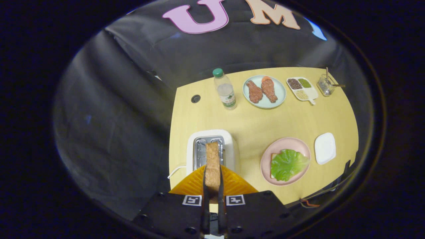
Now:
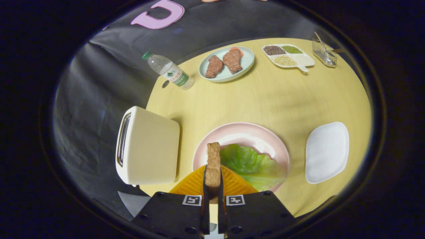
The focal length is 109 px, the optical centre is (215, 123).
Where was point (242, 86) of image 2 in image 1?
[279, 113]
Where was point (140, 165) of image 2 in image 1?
hidden
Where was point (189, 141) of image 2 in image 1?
[247, 153]
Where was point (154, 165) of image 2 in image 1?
hidden
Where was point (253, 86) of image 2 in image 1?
[286, 114]
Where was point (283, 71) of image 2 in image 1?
[301, 103]
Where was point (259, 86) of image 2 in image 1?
[289, 114]
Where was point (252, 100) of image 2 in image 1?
[287, 123]
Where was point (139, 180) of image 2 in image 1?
hidden
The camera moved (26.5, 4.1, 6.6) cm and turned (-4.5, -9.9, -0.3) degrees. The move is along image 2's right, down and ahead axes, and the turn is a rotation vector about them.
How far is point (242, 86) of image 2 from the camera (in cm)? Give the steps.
Same point in image 1: (279, 113)
Lens distortion: too large to triangulate
Depth ≈ 28.4 cm
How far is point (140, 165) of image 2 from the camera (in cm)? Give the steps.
Same point in image 1: hidden, so can't triangulate
Depth ≈ 18.1 cm
